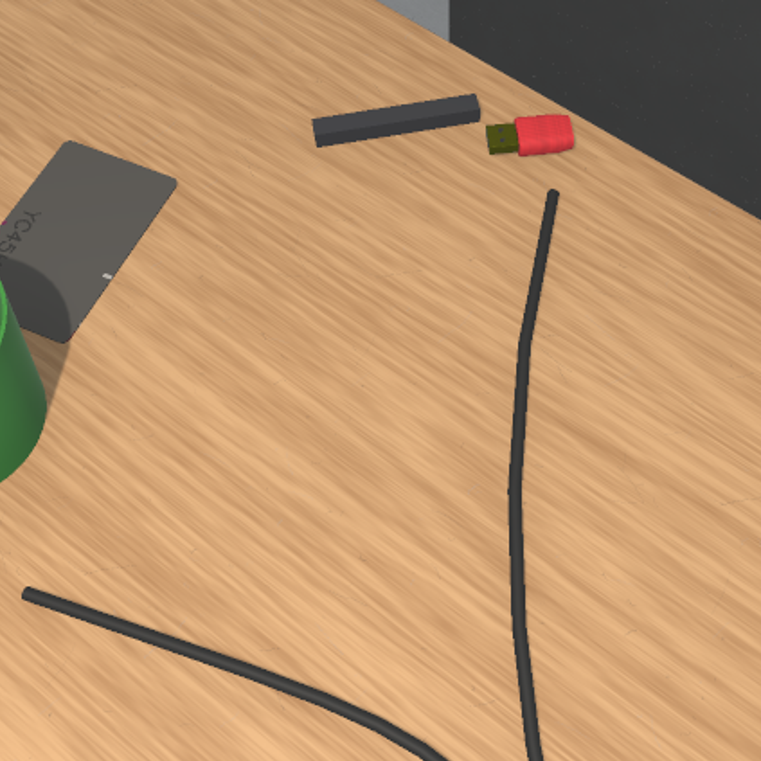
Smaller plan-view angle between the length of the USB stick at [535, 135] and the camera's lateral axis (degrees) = 5
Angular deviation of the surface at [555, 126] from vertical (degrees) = 87
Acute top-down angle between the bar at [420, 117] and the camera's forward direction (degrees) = 85
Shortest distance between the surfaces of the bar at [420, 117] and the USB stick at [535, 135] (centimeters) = 0.8
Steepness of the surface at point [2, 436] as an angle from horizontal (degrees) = 86
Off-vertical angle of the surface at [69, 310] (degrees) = 90
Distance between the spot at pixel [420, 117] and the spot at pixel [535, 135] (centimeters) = 4.8
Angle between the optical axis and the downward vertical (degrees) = 31
